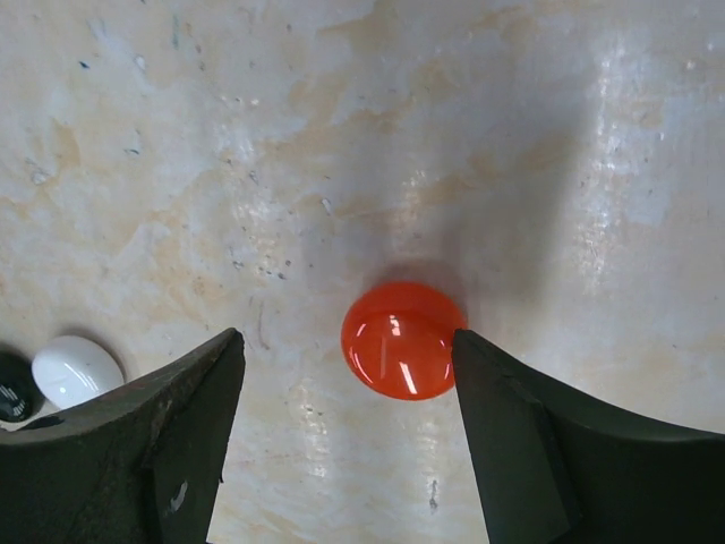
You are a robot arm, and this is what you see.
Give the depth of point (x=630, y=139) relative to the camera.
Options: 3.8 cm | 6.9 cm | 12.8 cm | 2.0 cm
12.8 cm
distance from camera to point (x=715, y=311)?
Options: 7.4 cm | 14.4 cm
14.4 cm
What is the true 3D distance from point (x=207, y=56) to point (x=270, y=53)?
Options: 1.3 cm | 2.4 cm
2.4 cm
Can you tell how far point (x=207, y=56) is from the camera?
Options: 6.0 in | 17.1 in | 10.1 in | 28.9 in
6.0 in
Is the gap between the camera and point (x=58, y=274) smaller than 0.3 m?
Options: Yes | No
Yes
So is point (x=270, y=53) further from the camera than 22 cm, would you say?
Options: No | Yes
No
